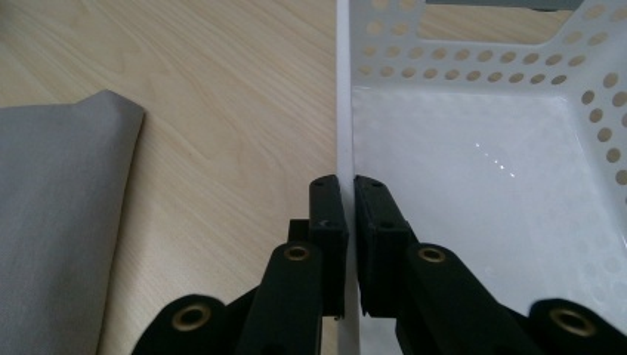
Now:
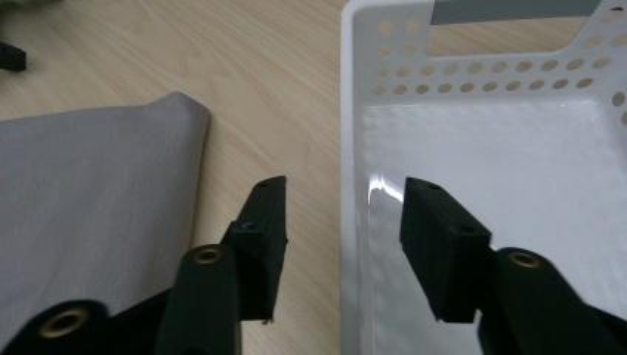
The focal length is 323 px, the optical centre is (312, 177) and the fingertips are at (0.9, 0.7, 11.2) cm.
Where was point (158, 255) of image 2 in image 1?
[75, 257]
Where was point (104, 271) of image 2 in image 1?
[10, 275]
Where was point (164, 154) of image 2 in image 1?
[87, 154]
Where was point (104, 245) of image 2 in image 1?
[13, 248]
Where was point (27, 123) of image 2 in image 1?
out of view
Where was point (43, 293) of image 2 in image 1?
out of view
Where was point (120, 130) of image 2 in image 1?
[42, 130]
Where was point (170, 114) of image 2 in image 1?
[98, 113]
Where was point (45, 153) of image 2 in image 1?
out of view
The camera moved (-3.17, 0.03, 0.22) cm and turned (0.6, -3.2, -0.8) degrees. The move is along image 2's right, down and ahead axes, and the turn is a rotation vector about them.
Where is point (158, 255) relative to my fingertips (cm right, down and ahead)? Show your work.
Same point in image 1: (75, 257)
Lens distortion: small
Without the rotation = (75, 257) rotated by (-0.6, 3.2, 0.8) degrees = (100, 254)
Parallax in x = 100 - 158 = -58 px
Pixels from centre = 100 - 312 = -212 px
Depth = (focal length · move right - pixels from centre · move ahead) / parallax = (323 · (-3.17) - (-212) · 0.22) / (-58) = (-1023.91 - (-46.64)) / (-58) = -977.27 / (-58) = 16.8 cm
Right of the camera = (x - centre x) · depth / focal length = (158 - 312) · 16.8 / 323 = -8.0 cm
Down from the camera = (y - centre y) · depth / focal length = (255 - 177) · 16.8 / 323 = 4.1 cm
Offset = (right, down, depth) - fingertips = (-8.0, 4.1, 16.8) - (0.9, 0.7, 11.2) = (-8.9, 3.4, 5.6) cm
Is that point where the fingertips would close? no
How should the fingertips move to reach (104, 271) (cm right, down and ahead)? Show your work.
Same point in image 1: (10, 275)
Lens distortion: small
Without the rotation = (10, 275) rotated by (-0.6, 3.2, 0.8) degrees = (40, 270)
Parallax in x = 40 - 104 = -64 px
Pixels from centre = 40 - 312 = -272 px
Depth = (focal length · move right - pixels from centre · move ahead) / parallax = (323 · (-3.17) - (-272) · 0.22) / (-64) = (-1023.91 - (-59.84)) / (-64) = -964.07 / (-64) = 15.1 cm
Right of the camera = (x - centre x) · depth / focal length = (104 - 312) · 15.1 / 323 = -9.7 cm
Down from the camera = (y - centre y) · depth / focal length = (271 - 177) · 15.1 / 323 = 4.4 cm
Offset = (right, down, depth) - fingertips = (-9.7, 4.4, 15.1) - (0.9, 0.7, 11.2) = (-10.6, 3.7, 3.9) cm
Is that point where the fingertips would close? no
